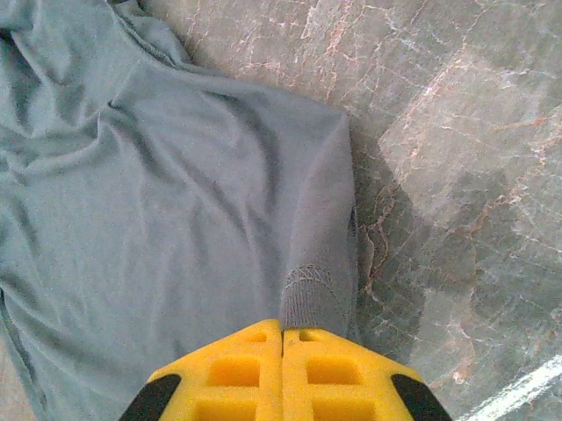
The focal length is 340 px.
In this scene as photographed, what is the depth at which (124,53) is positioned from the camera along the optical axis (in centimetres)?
30.8

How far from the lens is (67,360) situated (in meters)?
0.373

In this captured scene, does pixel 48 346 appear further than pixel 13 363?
No

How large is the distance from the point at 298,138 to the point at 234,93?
0.055 metres

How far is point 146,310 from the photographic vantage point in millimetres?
306

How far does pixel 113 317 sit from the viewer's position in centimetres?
33.0

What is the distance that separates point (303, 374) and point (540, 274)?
15.7 cm

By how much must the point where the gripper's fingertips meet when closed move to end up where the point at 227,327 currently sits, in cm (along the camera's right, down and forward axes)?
(-4.4, 5.7, 16.8)

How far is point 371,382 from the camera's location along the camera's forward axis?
0.062 metres

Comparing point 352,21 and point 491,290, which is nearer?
point 491,290

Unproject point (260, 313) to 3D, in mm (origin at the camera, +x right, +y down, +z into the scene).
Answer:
(-17, 75, 242)

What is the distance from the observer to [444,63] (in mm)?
183

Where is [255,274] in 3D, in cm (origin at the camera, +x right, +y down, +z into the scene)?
(-2.0, 4.7, 24.4)

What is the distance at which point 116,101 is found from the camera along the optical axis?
30.3cm

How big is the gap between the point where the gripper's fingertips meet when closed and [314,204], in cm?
9.1

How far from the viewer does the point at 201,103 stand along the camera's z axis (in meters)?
0.259

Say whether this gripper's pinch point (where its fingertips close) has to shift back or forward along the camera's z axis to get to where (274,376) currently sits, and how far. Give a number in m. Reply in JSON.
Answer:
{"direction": "back", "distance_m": 0.029}

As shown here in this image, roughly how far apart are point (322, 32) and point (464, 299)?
7.04 inches

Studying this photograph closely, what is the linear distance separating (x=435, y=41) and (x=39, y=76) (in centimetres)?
38.8

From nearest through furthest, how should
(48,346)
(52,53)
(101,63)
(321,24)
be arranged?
(321,24) → (101,63) → (52,53) → (48,346)

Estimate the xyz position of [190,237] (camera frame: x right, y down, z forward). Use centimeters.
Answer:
(-7.6, 2.4, 27.8)

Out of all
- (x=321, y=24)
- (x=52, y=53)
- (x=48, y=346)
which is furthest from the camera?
(x=48, y=346)

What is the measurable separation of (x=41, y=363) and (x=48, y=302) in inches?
3.13

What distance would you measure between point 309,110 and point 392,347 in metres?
0.152

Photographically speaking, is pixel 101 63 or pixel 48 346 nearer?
pixel 101 63

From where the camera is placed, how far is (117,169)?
0.320 meters

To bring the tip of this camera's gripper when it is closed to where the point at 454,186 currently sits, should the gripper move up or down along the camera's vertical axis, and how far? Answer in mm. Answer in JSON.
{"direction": "up", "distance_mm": 47}
